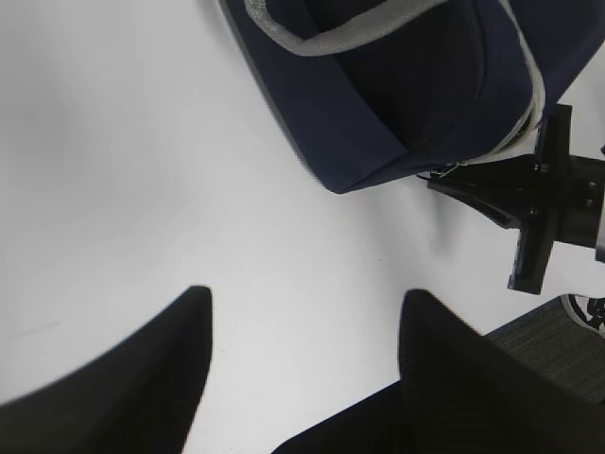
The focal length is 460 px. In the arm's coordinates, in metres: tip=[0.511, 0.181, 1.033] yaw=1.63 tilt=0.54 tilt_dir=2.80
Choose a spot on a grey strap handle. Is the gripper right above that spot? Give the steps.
Grey strap handle: at (391, 14)
Where the gripper would land: (230, 288)
Offset right in the image ≈ 0.059 m
Offset up in the image ≈ 0.141 m
Image right, in the arm's axes = (cos(yaw), sin(yaw)) = (cos(1.63), sin(1.63)) = (-0.059, 0.998)
Image up, in the arm's axes = (-sin(yaw), cos(yaw)) = (-0.998, -0.059)
Move = offset right × image right + offset up × image up = 0.059 × (-0.059, 0.998) + 0.141 × (-0.998, -0.059) = (-0.144, 0.051) m
New position = tip + move = (0.511, 0.181) + (-0.144, 0.051) = (0.367, 0.232) m
Length of the move = √((-0.144)² + 0.051²) = 0.153 m
Lined up (within 0.02 m)? 0.153 ≥ 0.02, so no
